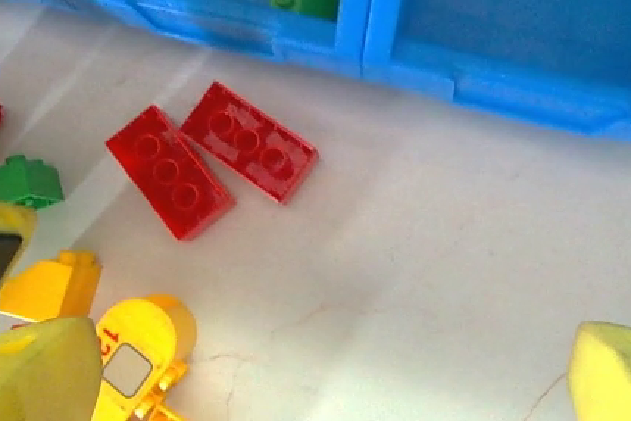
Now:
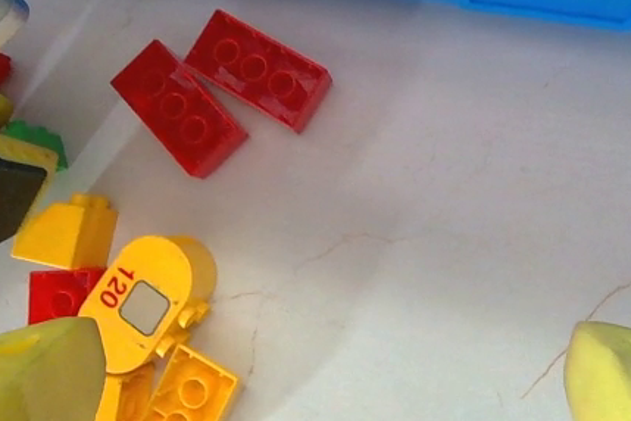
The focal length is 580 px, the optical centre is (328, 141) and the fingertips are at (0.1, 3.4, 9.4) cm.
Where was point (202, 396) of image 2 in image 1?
out of view
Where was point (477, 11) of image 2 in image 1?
[458, 106]
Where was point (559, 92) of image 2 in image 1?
[527, 184]
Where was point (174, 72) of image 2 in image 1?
[169, 139]
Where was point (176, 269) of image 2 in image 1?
[160, 333]
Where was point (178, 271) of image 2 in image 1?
[163, 335]
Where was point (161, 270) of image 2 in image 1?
[145, 333]
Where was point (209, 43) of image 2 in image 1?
[205, 113]
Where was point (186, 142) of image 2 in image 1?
[176, 207]
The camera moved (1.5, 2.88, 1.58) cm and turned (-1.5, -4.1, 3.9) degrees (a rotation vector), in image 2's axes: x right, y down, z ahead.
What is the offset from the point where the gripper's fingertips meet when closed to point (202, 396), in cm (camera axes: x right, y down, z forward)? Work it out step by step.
Same point in image 1: out of view, so can't triangulate
Estimated depth: about 25.4 cm
Right of the camera: about -5.6 cm
Down from the camera: about 11.3 cm
Offset = (right, down, depth) - fingertips = (-5.6, 11.3, 25.4) - (0.1, 3.4, 9.4) = (-5.7, 7.9, 16.0) cm
Between the fingers? no
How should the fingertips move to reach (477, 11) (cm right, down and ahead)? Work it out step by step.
Same point in image 1: (458, 106)
Lens distortion: small
With the camera's turn undone = (458, 106) rotated by (1.5, 4.1, -3.9) degrees = (499, 80)
Parallax in y = 80 - 11 = 69 px
Pixels from centre = 80 - 141 = -61 px
Depth = (focal length * move down - pixels from centre * move ahead) / parallax = (580 * 2.88 - (-61) * 1.58) / 69 = (1670.4 - (-96.38)) / 69 = 1766.78 / 69 = 25.6 cm
Right of the camera = (x - centre x) * depth / focal length = (477 - 328) * 25.6 / 580 = 6.6 cm
Down from the camera = (y - centre y) * depth / focal length = (11 - 141) * 25.6 / 580 = -5.7 cm
Offset = (right, down, depth) - fingertips = (6.6, -5.7, 25.6) - (0.1, 3.4, 9.4) = (6.5, -9.1, 16.2) cm
Between the fingers? no
